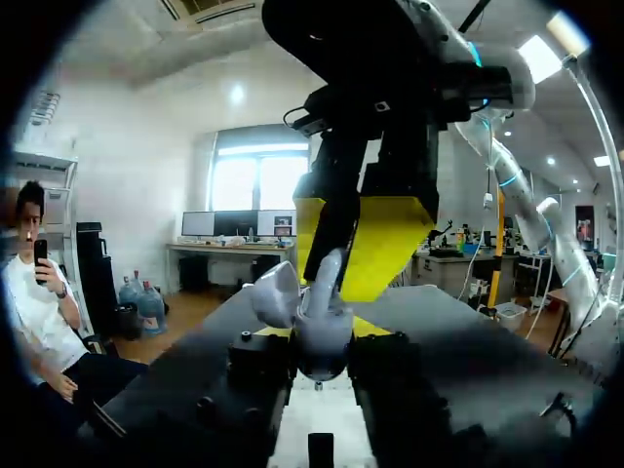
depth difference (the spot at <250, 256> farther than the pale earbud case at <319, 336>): 2.740 m
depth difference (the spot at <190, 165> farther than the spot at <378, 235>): 2.517 m
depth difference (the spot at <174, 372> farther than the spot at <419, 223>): 0.130 m
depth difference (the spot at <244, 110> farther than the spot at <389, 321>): 1.838 m
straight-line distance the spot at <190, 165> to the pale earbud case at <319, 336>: 3.440 m
